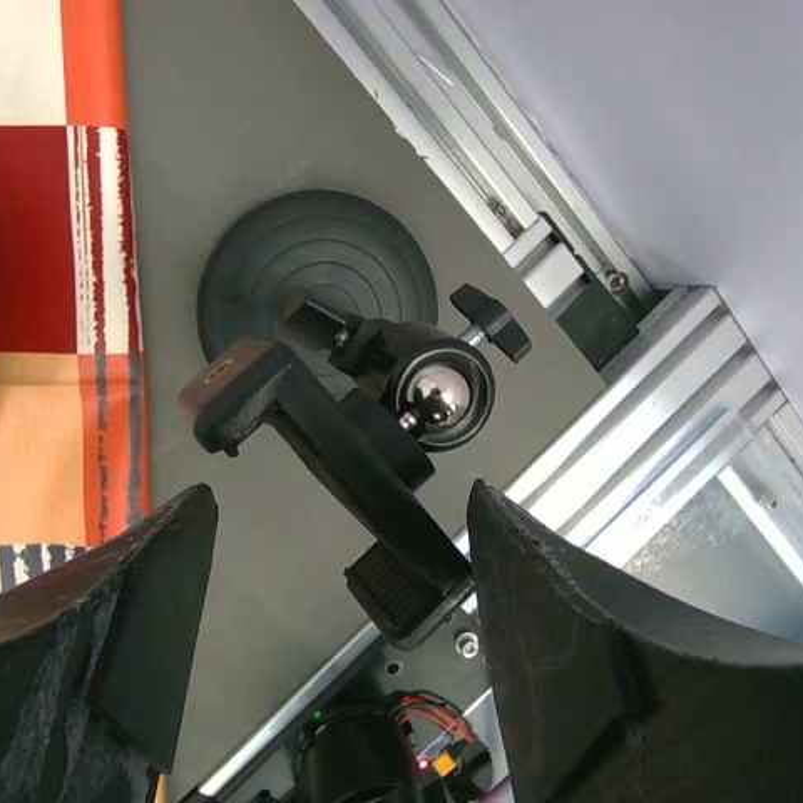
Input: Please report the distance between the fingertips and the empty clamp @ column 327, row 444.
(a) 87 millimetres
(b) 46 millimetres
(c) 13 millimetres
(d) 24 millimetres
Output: (d) 24 millimetres
